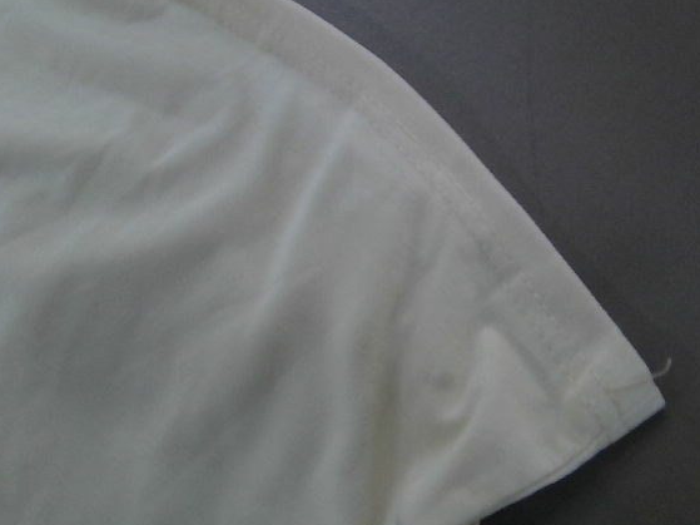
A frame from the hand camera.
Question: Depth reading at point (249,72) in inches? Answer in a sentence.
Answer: Relative to the camera, point (249,72) sits at a depth of 7.8 inches.

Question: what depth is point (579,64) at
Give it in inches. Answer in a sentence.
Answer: In this image, the depth of point (579,64) is roughly 7.1 inches.

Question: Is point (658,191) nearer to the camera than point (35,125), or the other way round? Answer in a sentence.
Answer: Between point (658,191) and point (35,125), the nearer to the camera turns out to be point (658,191).

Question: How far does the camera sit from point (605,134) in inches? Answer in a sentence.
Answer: The camera sees point (605,134) at a depth of 6.9 inches.

